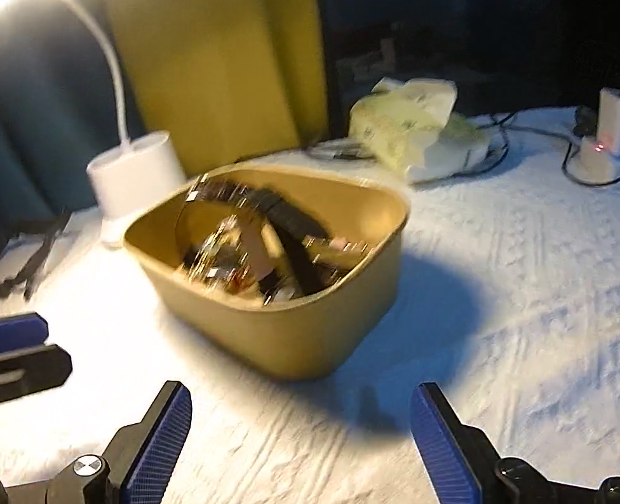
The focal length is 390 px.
The surface at (487, 405) and the surface at (341, 46): distance? Reply in plain English. -> roughly 0.404 m
Estimate the distance between the camera and the surface at (213, 426). Reply in plain English. -> Depth: 0.167 m.
What is the depth value of the surface at (128, 465)? Reply in plain English. -> Depth: 0.070 m.
0.3 m: is the surface at (487, 405) farther than that from the camera? -> No.
Could you check which is nearer to the camera, the surface at (472, 107) or the surface at (341, 46)? Reply in plain English. -> The surface at (341, 46) is closer.
Distance from the surface at (472, 107) to the surface at (213, 426)? Reply in plain English. -> Estimated: 0.495 m.
Depth estimate for the surface at (225, 276), please. Reply in plain English. -> Maybe 0.239 m.
